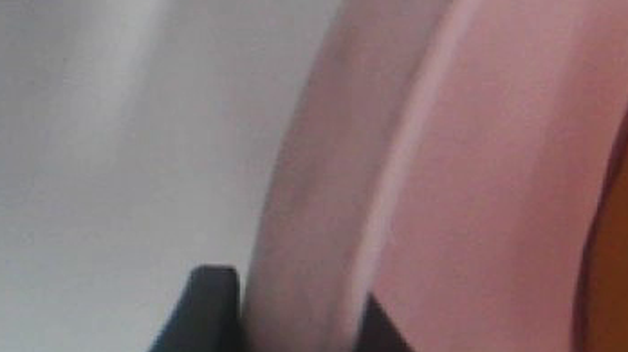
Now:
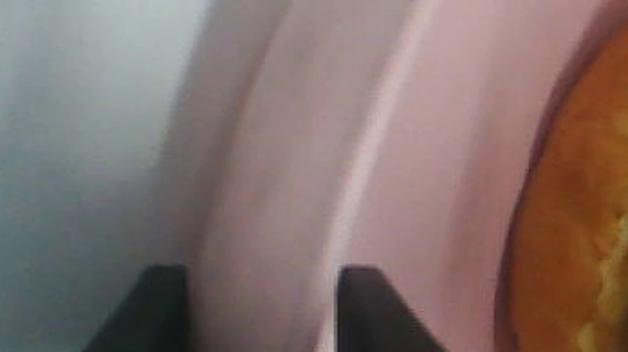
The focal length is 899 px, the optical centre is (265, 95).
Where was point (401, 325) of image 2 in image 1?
on the gripper
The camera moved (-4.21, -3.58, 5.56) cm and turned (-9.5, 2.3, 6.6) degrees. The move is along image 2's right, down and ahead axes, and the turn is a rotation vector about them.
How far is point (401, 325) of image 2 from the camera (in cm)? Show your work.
Match in image 1: it moves with the camera, so can't triangulate
Depth by eye ≈ 10.0 cm
